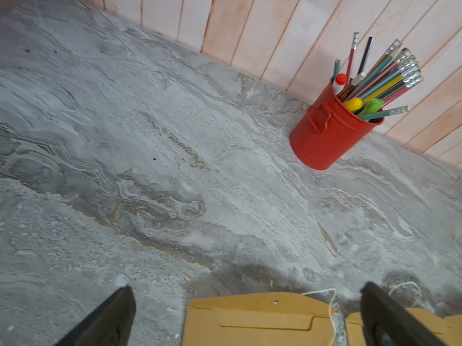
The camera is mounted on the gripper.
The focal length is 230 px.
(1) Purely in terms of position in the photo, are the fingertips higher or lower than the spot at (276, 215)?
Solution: lower
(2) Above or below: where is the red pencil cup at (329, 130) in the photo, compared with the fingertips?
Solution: above
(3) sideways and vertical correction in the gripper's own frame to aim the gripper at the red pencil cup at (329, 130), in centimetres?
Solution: 12.0 cm right, 2.4 cm down
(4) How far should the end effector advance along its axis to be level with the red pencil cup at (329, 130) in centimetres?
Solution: ~25.8 cm
